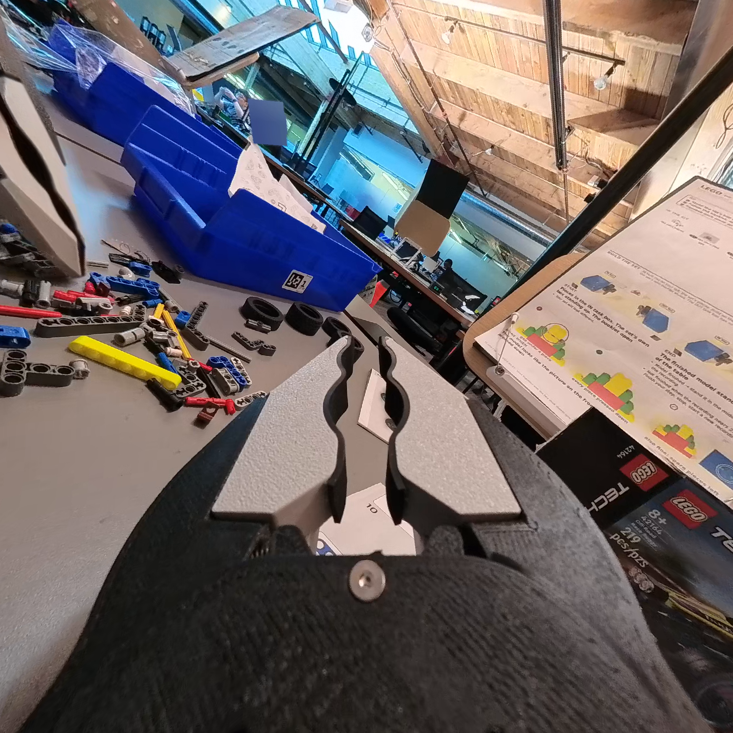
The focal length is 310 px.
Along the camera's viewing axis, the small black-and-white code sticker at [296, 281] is 417 millimeters out.
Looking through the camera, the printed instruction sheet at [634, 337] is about 363 millimeters away.
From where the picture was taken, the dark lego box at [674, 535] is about 214 millimeters away.
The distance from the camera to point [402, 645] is 43 millimeters.
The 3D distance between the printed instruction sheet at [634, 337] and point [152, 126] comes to 625 millimeters.
